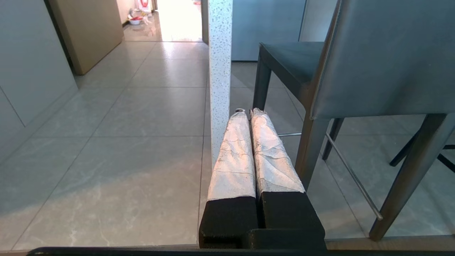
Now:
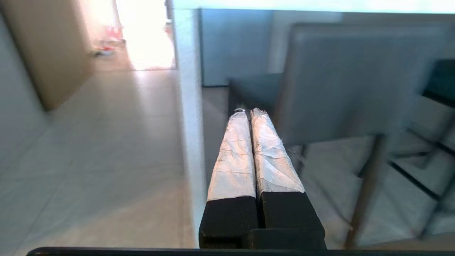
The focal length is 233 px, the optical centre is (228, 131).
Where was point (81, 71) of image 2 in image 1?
[111, 39]
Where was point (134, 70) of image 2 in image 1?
[163, 41]
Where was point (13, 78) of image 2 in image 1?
[47, 40]
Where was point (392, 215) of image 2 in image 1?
[428, 209]
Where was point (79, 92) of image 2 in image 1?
[108, 60]
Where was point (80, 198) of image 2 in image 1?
[104, 160]
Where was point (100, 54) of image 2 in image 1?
[128, 23]
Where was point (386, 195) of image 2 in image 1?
[422, 188]
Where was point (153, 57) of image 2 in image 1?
[182, 28]
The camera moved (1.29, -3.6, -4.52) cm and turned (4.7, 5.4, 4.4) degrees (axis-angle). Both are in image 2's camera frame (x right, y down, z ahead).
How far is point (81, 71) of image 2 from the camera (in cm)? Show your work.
In image 1: (111, 39)
Lens distortion: small
With the camera's turn undone = (111, 39) rotated by (-4.7, -5.4, -4.4) degrees = (80, 66)
Disparity in y = 66 − 71 = -5 px, too small to triangulate
Estimated depth ≈ 229.3 cm
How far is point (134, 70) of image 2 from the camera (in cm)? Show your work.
In image 1: (163, 41)
Lens distortion: small
With the camera's turn undone = (163, 41) rotated by (-4.7, -5.4, -4.4) degrees = (135, 66)
Disparity in y = 66 − 70 = -4 px, too small to triangulate
Estimated depth ≈ 267.1 cm
